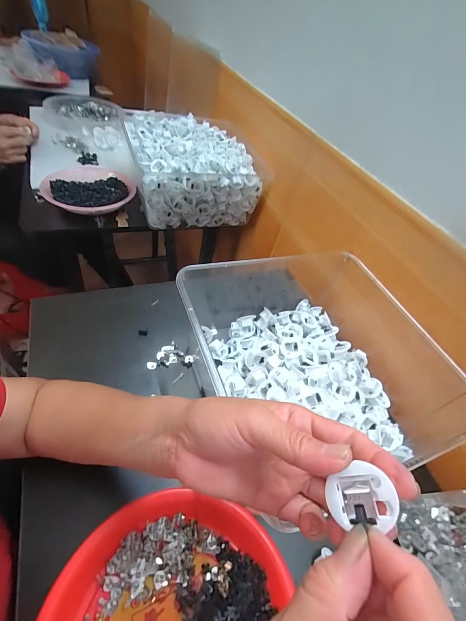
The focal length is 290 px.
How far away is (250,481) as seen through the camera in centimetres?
19.7

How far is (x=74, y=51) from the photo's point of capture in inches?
39.86

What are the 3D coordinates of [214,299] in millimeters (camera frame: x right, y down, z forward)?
(-35, -20, 549)

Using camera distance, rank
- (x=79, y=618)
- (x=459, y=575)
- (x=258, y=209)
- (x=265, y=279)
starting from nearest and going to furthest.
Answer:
(x=79, y=618)
(x=459, y=575)
(x=265, y=279)
(x=258, y=209)

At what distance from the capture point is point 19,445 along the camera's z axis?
300 millimetres

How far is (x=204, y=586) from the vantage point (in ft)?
0.956

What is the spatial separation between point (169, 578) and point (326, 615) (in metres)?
0.255

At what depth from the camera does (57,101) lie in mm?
936

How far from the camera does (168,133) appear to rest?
0.645m

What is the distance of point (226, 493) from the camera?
0.629ft

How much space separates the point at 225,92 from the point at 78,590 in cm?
99.8

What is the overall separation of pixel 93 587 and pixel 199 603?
0.101 meters

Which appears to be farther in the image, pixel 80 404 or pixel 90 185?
pixel 90 185

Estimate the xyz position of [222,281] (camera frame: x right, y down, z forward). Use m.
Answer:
(-0.021, -0.059, 0.585)

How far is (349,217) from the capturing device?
492mm

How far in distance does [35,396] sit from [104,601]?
0.203m

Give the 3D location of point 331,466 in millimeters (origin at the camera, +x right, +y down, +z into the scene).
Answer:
(50, 79, 148)

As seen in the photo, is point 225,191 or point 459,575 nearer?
point 459,575

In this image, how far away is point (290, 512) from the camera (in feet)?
0.632

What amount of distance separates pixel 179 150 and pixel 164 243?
0.858 ft

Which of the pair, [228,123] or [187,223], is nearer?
[187,223]

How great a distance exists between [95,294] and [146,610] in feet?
1.383

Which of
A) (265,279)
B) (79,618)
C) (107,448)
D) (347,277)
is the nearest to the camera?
(107,448)
